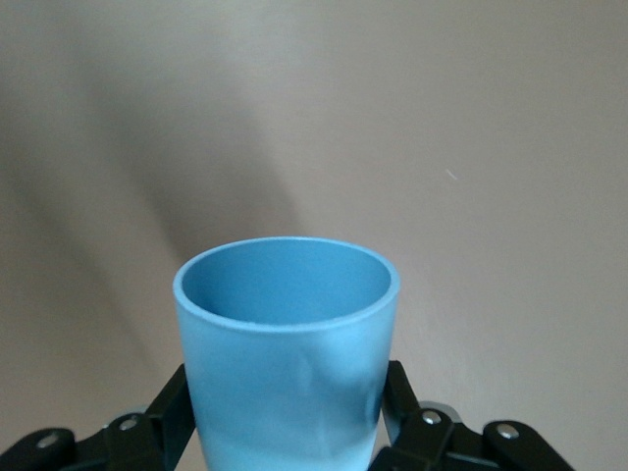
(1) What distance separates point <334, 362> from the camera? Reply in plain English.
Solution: Point <334, 362> appears at a camera distance of 10.5 cm.
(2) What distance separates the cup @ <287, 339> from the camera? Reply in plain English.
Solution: The cup @ <287, 339> appears at a camera distance of 9.8 cm.
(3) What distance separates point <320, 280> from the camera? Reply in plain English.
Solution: Point <320, 280> appears at a camera distance of 16.3 cm.
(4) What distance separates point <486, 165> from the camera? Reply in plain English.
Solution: Point <486, 165> appears at a camera distance of 29.5 cm.
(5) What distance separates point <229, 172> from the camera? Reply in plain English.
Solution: Point <229, 172> appears at a camera distance of 28.9 cm.
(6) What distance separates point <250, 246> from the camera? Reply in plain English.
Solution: Point <250, 246> appears at a camera distance of 15.7 cm.
